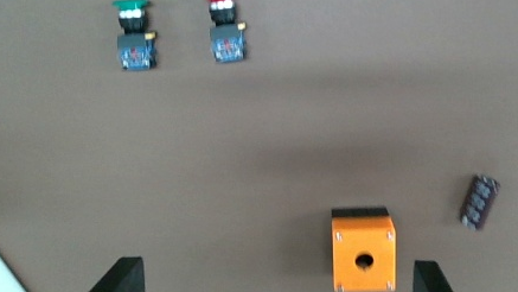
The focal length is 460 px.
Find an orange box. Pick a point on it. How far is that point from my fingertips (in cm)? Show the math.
Where the fingertips would meet: at (283, 272), depth ≈ 16.4 cm
Orange box: at (362, 230), depth ≈ 52.4 cm
Forward = object depth - fingertip depth = 52.4 - 16.4 = 36.0 cm
Right of the fingertips ≈ 6.6 cm
Down from the fingertips ≈ 8.4 cm
Total distance = sqrt(forward^2 + right^2 + down^2) = sqrt(36.0^2 + 6.6^2 + 8.4^2) = 37.6 cm
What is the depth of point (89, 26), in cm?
53.7
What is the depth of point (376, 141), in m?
0.565
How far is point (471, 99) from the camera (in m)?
0.553
